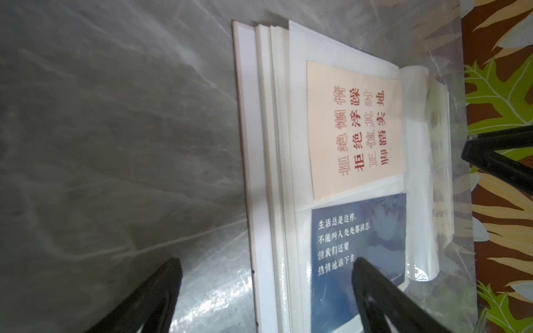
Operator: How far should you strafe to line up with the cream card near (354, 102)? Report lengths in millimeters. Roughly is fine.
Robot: Right 76 millimetres
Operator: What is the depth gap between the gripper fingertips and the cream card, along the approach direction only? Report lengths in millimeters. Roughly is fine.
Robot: ~102 millimetres
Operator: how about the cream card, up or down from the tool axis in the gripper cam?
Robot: Up
